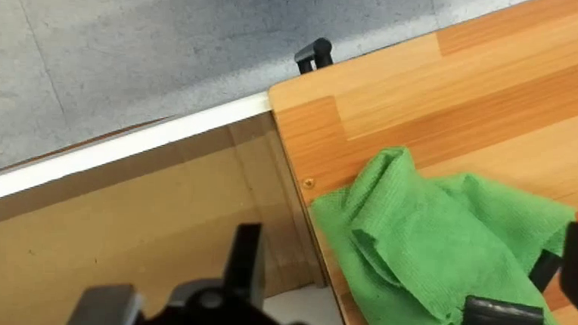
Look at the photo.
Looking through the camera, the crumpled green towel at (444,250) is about 30.1cm away.
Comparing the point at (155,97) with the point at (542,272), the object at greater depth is the point at (155,97).
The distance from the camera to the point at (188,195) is 42.1cm.
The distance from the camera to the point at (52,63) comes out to 88.8cm.
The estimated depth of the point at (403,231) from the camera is 29.1cm.
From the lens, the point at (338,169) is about 33.5cm away.
